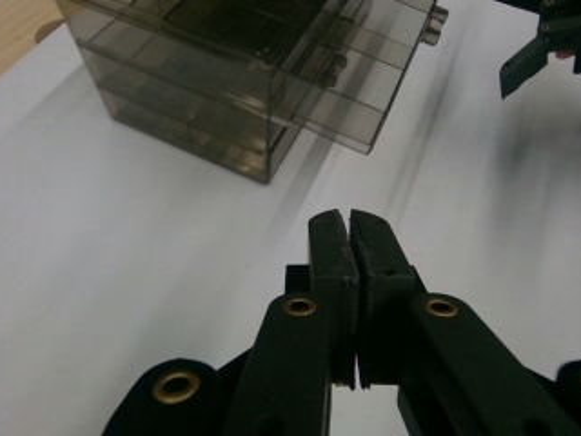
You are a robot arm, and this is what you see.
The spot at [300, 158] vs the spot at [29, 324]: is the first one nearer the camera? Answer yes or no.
No
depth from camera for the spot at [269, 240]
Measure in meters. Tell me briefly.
0.272 m, roughly.
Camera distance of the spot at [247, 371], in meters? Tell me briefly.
0.058 m or so.
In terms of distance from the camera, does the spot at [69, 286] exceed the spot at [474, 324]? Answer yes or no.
Yes
